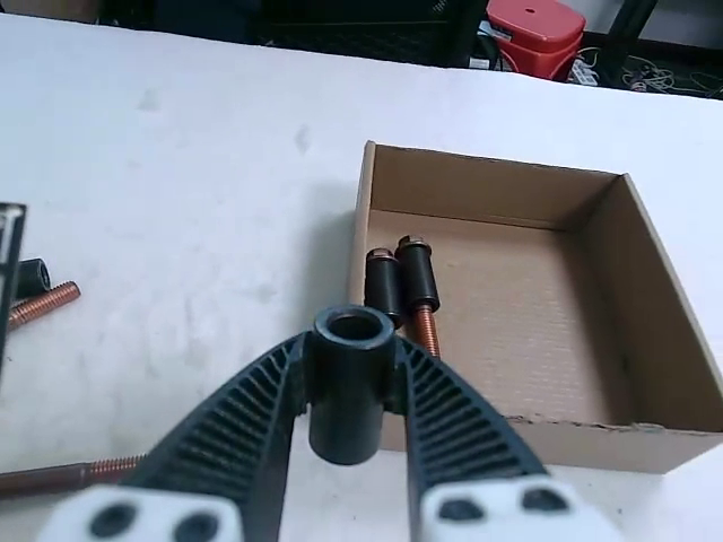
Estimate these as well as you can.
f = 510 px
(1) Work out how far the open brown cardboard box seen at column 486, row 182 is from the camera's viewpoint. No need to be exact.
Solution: 30 cm
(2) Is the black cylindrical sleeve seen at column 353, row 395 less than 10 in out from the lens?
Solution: Yes
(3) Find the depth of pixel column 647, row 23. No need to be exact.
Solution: 213 cm
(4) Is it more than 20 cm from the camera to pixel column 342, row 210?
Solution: Yes
